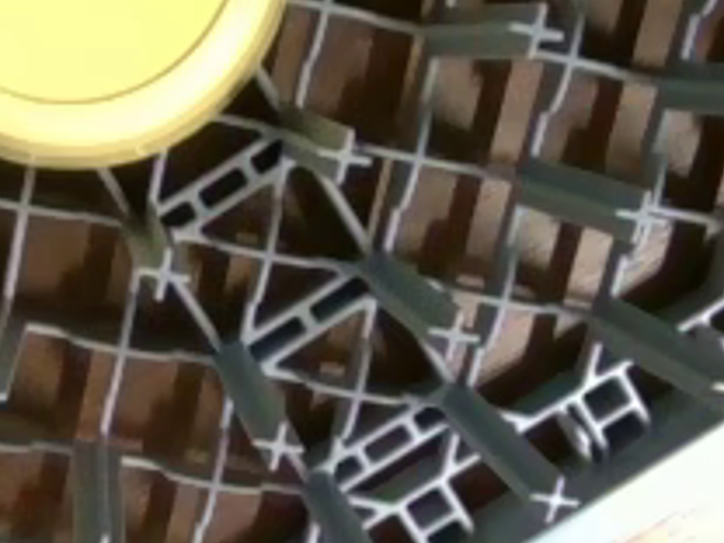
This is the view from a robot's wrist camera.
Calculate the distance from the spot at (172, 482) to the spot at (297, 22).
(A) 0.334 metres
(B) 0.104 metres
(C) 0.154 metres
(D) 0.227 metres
C
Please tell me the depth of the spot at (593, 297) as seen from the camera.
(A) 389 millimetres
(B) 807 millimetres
A
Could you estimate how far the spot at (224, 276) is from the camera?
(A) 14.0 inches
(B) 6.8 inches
A
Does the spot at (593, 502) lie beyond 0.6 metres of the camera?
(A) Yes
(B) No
B
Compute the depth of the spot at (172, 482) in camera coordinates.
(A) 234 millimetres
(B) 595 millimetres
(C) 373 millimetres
C
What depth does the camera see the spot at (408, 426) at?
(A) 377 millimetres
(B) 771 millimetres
A
